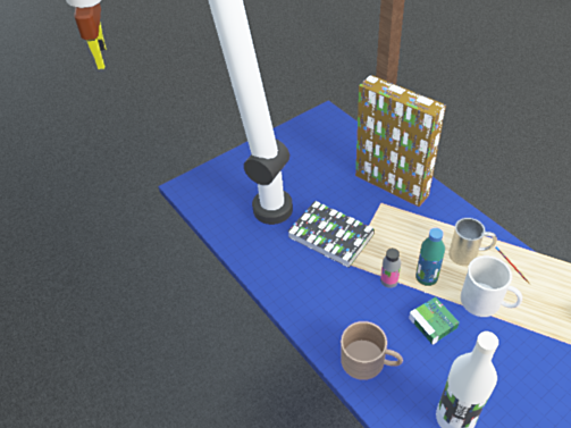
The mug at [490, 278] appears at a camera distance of 1.2 metres.
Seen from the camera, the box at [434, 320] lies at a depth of 1.2 metres.
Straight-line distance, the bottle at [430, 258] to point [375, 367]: 0.3 metres.
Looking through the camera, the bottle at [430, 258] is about 1.2 metres away.
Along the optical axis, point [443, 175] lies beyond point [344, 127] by 0.9 metres.
